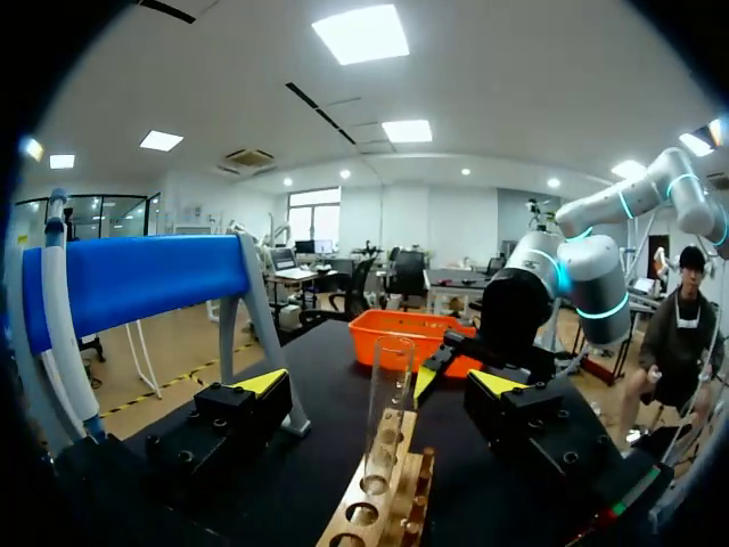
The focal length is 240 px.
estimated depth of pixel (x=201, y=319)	2.76 m
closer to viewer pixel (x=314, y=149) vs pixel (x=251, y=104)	Pixel (x=251, y=104)
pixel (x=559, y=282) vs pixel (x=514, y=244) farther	Pixel (x=514, y=244)
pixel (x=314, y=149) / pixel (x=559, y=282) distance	3.99 m
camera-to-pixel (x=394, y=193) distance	5.21 m
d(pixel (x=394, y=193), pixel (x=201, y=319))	4.59 m
